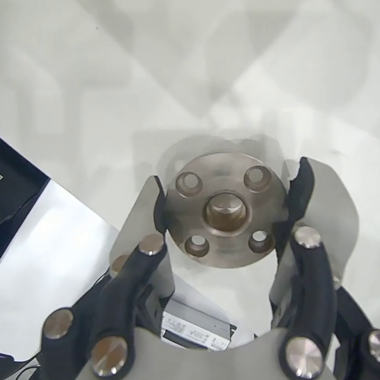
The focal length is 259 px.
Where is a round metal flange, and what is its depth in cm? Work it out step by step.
Position in the image: (225, 213)
Edge pixels: (226, 152), (226, 267)
Apparent size = 267 - 152 = 115 px
Real size: about 5.2 cm
Depth = focal length * real size / apparent size = 259 * 5.2 / 115 = 11.7 cm
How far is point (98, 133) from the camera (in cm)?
13.2
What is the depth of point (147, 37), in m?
0.120
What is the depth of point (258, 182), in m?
0.111
